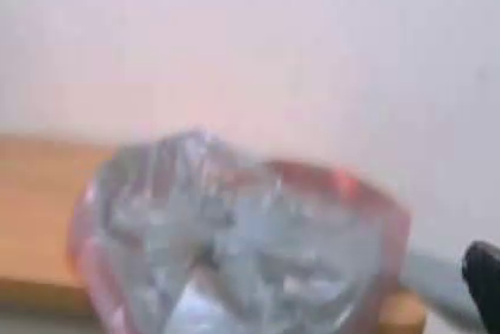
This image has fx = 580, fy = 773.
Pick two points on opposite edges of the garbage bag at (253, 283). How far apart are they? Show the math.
Physical size ~ 20.4 cm
Edges: (69, 232), (377, 318)
Apparent size = sqrt((377 - 69)**2 + (318 - 232)**2) = 320 px
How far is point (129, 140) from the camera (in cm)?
70.2
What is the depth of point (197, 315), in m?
0.319
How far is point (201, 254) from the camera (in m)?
0.350
